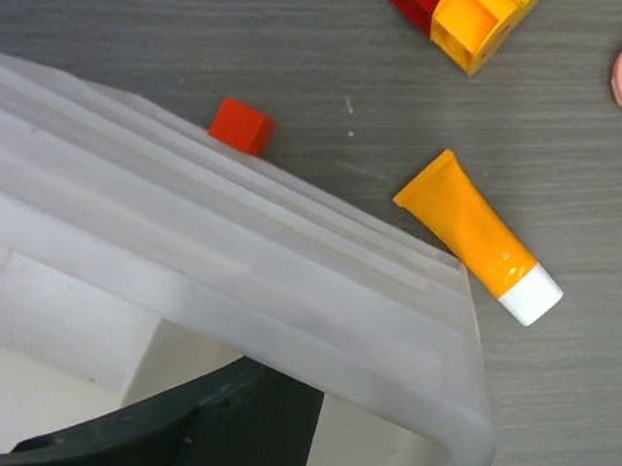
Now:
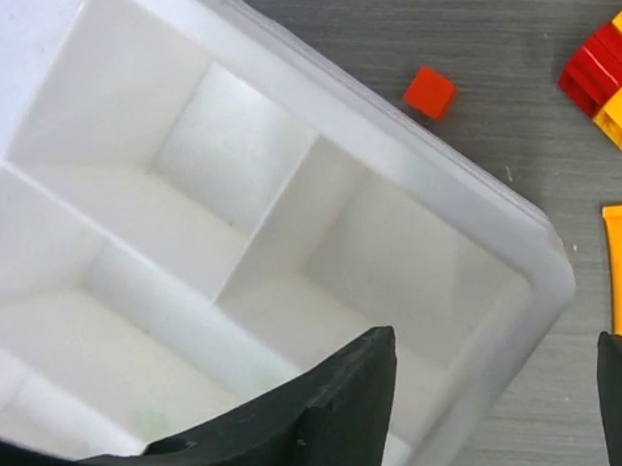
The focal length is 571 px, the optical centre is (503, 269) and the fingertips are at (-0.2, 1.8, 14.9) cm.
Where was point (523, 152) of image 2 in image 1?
[362, 80]
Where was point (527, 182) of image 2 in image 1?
[370, 113]
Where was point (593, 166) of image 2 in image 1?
[439, 92]
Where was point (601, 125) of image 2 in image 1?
[439, 42]
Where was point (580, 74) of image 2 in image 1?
out of view
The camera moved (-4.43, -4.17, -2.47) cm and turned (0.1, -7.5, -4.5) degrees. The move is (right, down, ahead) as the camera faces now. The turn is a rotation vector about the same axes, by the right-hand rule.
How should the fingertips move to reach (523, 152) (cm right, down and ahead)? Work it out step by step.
Same point in image 1: (362, 80)
Lens distortion: small
Without the rotation = (362, 80) rotated by (-0.1, 7.5, 4.5) degrees = (454, 78)
Shift in y = 78 - 152 = -74 px
Pixels from centre = 78 - 269 = -191 px
Depth = (focal length * move down - pixels from centre * move ahead) / shift = (571 * (-4.17) - (-191) * (-2.47)) / (-74) = (-2381.07 - 471.77) / (-74) = -2852.84 / (-74) = 38.6 cm
Right of the camera = (x - centre x) * depth / focal length = (523 - 503) * 38.6 / 571 = 1.4 cm
Down from the camera = (y - centre y) * depth / focal length = (152 - 269) * 38.6 / 571 = -7.9 cm
From the fingertips = (right, down, depth) - fingertips = (1.4, -7.9, 38.6) - (-0.2, 1.8, 14.9) = (1.6, -9.7, 23.7) cm
Between the fingers? no
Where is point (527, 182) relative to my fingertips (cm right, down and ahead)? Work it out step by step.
Same point in image 1: (370, 113)
Lens distortion: small
Without the rotation = (370, 113) rotated by (-0.1, 7.5, 4.5) degrees = (459, 110)
Shift in y = 110 - 182 = -72 px
Pixels from centre = 110 - 269 = -159 px
Depth = (focal length * move down - pixels from centre * move ahead) / shift = (571 * (-4.17) - (-159) * (-2.47)) / (-72) = (-2381.07 - 392.73) / (-72) = -2773.8 / (-72) = 38.5 cm
Right of the camera = (x - centre x) * depth / focal length = (527 - 503) * 38.5 / 571 = 1.6 cm
Down from the camera = (y - centre y) * depth / focal length = (182 - 269) * 38.5 / 571 = -5.9 cm
From the fingertips = (right, down, depth) - fingertips = (1.6, -5.9, 38.5) - (-0.2, 1.8, 14.9) = (1.8, -7.7, 23.6) cm
Between the fingers? no
